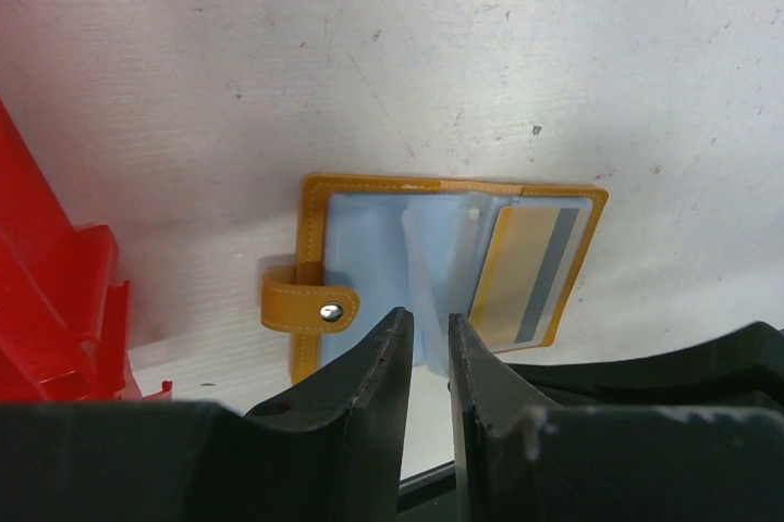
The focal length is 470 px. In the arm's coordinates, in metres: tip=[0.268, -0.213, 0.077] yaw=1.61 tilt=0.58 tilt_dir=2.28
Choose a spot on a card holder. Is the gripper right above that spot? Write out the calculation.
Card holder: pixel (442, 247)
Going straight down, the gripper lands at: (361, 233)
Error right in the picture ~ 0.038 m
Error up in the picture ~ -0.017 m
Picture right, in the arm's axes = (cos(yaw), sin(yaw)) = (cos(1.61), sin(1.61)) = (-0.039, 0.999)
Picture up, in the arm's axes = (-sin(yaw), cos(yaw)) = (-0.999, -0.039)
Move = error right * picture right + error up * picture up = 0.038 * (-0.039, 0.999) + (-0.017) * (-0.999, -0.039) = (0.016, 0.039) m
Goal = tip + move = (0.268, -0.213) + (0.016, 0.039) = (0.284, -0.174) m
Length of the move = sqrt(0.016**2 + 0.039**2) = 0.042 m
Lined up (within 0.02 m)? 0.042 >= 0.02, so no
